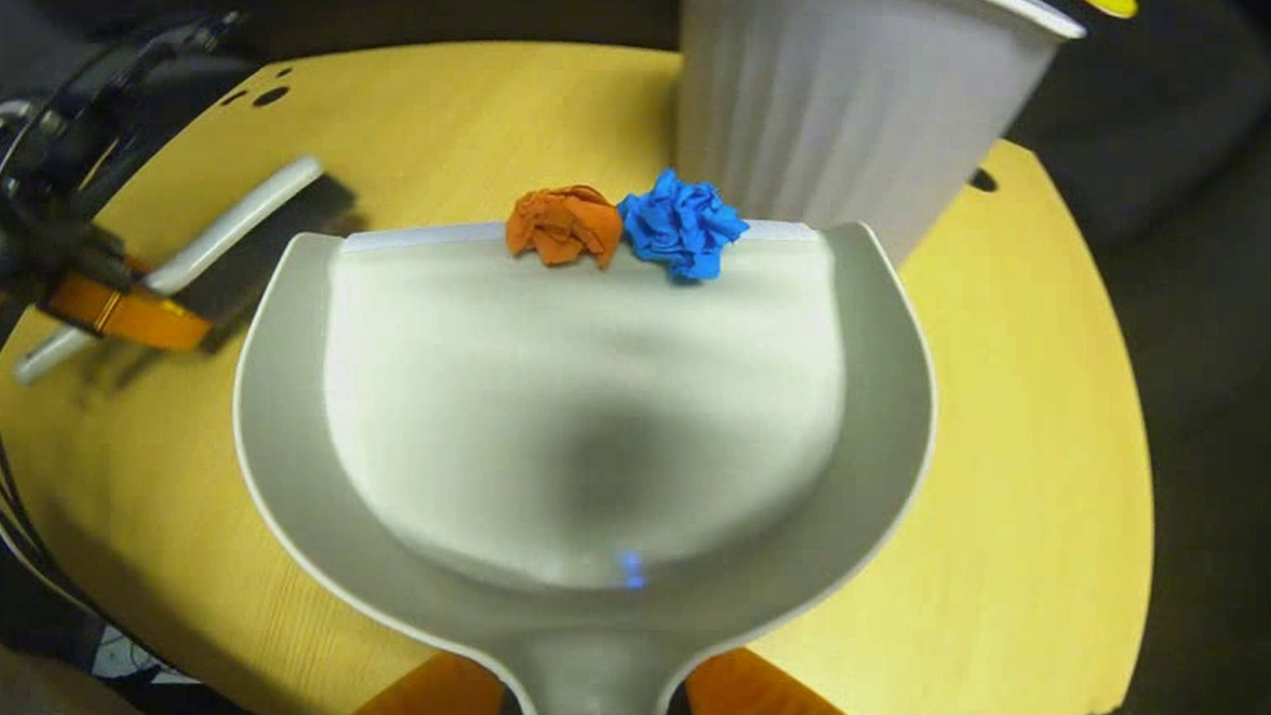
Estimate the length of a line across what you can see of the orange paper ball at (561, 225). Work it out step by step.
Real size ≈ 4.0 cm
Edges: (505, 224), (622, 228)
Apparent size = √((622 − 505)² + (228 − 224)²) = 117 px
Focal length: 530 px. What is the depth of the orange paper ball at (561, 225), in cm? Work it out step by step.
Depth = focal length × real size ÷ apparent size = 530 × 4.0 ÷ 117 = 18.1 cm
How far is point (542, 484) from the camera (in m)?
0.162
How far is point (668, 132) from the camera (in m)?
0.322
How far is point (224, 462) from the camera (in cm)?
23.0
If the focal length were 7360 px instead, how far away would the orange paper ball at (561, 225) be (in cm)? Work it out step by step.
Depth = focal length × real size ÷ apparent size = 7360 × 4.0 ÷ 117 = 251.6 cm
